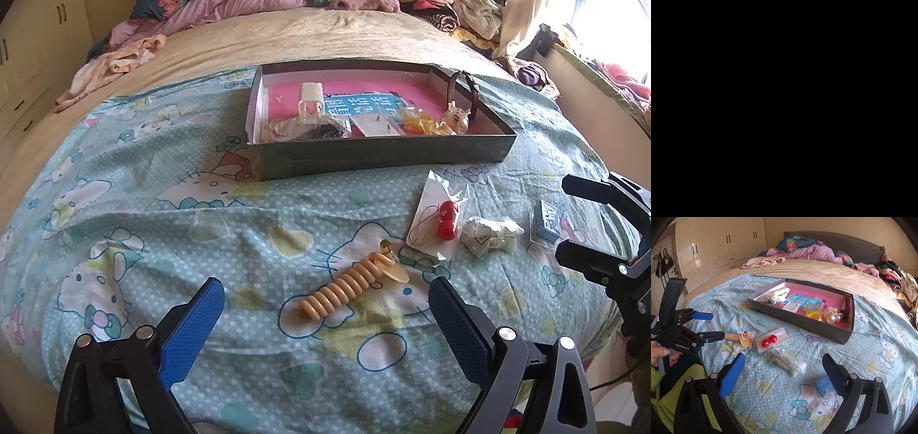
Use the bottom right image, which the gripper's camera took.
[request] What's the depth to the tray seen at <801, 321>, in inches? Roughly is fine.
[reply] 9 inches
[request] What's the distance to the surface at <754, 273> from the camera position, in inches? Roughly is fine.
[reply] 28 inches
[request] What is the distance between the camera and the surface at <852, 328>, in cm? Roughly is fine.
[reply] 18 centimeters
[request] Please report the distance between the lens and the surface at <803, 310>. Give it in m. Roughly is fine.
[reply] 0.29 meters
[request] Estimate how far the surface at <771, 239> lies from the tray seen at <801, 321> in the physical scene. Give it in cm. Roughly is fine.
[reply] 301 centimeters
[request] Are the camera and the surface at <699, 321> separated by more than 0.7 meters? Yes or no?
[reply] No
